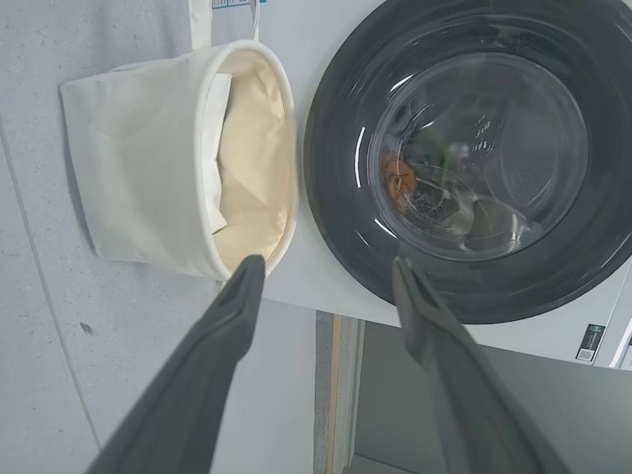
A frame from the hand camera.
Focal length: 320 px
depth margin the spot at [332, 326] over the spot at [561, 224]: 99.2 centimeters
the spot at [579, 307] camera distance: 45.2 centimeters
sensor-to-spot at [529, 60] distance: 39.1 centimeters
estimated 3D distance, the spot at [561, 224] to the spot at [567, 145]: 11.0 centimeters
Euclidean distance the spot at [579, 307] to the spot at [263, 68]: 58.6 centimeters
